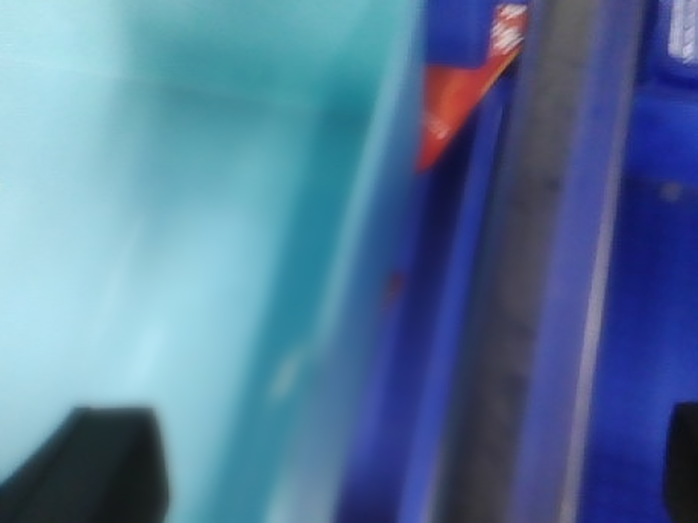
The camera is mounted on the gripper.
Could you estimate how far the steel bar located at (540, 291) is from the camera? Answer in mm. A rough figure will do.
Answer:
Approx. 234 mm.
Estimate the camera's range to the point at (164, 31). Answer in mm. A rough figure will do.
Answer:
Approx. 264 mm.
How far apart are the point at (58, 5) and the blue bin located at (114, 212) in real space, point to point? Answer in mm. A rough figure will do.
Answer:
Approx. 74 mm.
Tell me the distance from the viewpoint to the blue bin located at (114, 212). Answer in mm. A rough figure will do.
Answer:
Approx. 282 mm.
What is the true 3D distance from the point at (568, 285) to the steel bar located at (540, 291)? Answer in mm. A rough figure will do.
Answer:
Approx. 9 mm.
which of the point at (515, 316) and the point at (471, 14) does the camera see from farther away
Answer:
The point at (471, 14).
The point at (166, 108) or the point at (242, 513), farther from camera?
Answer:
The point at (166, 108).
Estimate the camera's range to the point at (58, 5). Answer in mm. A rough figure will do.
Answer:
Approx. 268 mm.
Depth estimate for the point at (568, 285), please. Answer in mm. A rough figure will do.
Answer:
Approx. 235 mm.
